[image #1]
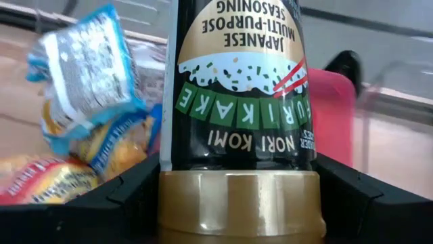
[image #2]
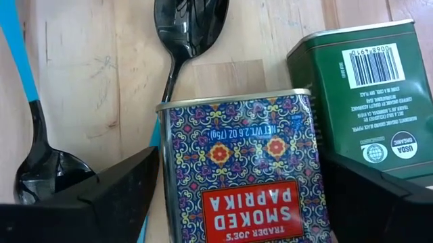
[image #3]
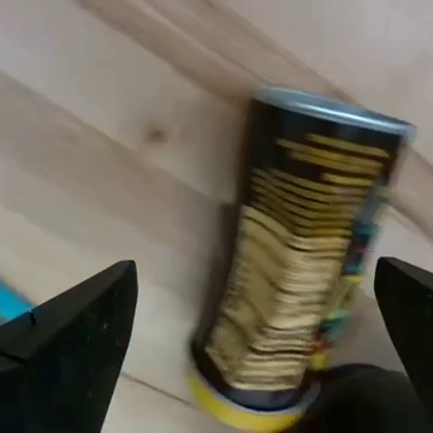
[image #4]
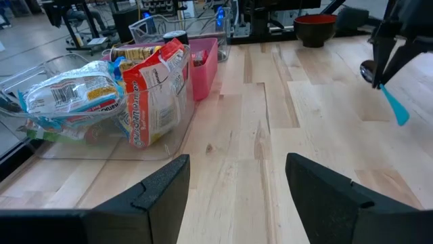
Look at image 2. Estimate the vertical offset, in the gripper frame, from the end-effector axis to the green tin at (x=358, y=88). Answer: Target offset 3.6 cm up.
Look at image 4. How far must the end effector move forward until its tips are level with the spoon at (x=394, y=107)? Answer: I'd say 19.7 cm.
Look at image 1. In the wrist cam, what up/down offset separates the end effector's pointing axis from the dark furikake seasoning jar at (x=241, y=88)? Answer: Approximately 4.0 cm up.
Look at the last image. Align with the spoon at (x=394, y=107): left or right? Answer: It's right for the spoon at (x=394, y=107).
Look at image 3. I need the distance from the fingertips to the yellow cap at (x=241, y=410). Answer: Close to 5.3 cm.
